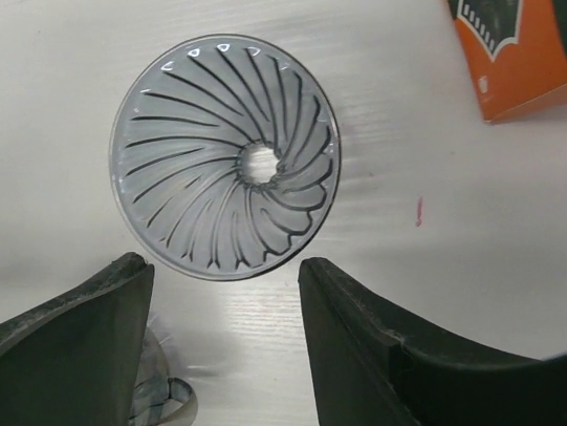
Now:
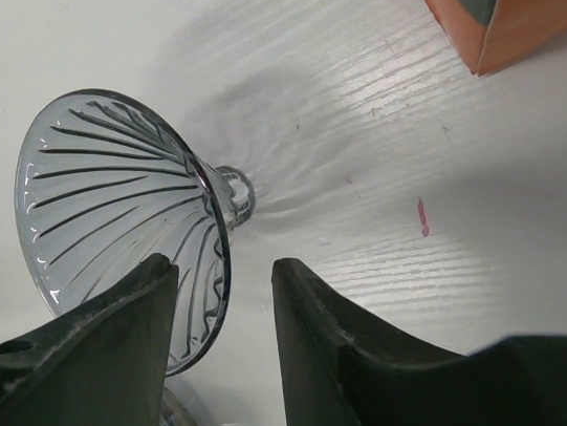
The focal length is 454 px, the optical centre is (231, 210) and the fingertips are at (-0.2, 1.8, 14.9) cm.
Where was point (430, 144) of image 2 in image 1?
[438, 161]
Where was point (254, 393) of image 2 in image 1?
[229, 339]
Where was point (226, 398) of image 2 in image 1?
[202, 341]
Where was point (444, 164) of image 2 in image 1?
[448, 177]
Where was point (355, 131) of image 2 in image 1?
[385, 139]
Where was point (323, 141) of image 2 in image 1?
[358, 140]
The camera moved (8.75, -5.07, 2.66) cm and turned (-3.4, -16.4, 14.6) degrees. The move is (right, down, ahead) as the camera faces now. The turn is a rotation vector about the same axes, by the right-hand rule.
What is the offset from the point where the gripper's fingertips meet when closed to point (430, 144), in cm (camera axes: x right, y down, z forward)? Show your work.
In image 1: (438, 161)
Lens distortion: small
Without the rotation = (438, 161) rotated by (3.4, 16.4, -14.6) degrees = (598, 41)
Disparity in x = 598 − 430 = 168 px
Pixels from centre = 598 − 231 = 367 px
Depth = (focal length × move right − pixels from centre × move ahead) ÷ disparity = (454 × 8.75 − 367 × 2.66) ÷ 168 = (3972.5 − 976.22) ÷ 168 = 2996.28 ÷ 168 = 17.8 cm
Right of the camera = (x − centre x) × depth ÷ focal length = (430 − 231) × 17.8 ÷ 454 = 7.8 cm
Down from the camera = (y − centre y) × depth ÷ focal length = (144 − 210) × 17.8 ÷ 454 = -2.6 cm
From the fingertips = (right, down, depth) − fingertips = (7.8, -2.6, 17.8) − (-0.2, 1.8, 14.9) = (8.0, -4.4, 2.9) cm
If I closed now, would that point be between the fingertips? no
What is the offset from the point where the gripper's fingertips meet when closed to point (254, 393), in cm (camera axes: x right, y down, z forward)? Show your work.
In image 1: (229, 339)
Lens distortion: small
Without the rotation = (229, 339) rotated by (3.4, 16.4, -14.6) degrees = (391, 295)
Disparity in x = 391 − 254 = 137 px
Pixels from centre = 391 − 231 = 160 px
Depth = (focal length × move right − pixels from centre × move ahead) ÷ disparity = (454 × 8.75 − 160 × 2.66) ÷ 137 = (3972.5 − 425.6) ÷ 137 = 3546.9 ÷ 137 = 25.9 cm
Right of the camera = (x − centre x) × depth ÷ focal length = (254 − 231) × 25.9 ÷ 454 = 1.3 cm
Down from the camera = (y − centre y) × depth ÷ focal length = (393 − 210) × 25.9 ÷ 454 = 10.4 cm
From the fingertips = (right, down, depth) − fingertips = (1.3, 10.4, 25.9) − (-0.2, 1.8, 14.9) = (1.5, 8.6, 11.0) cm
If I closed now, would that point be between the fingertips? no
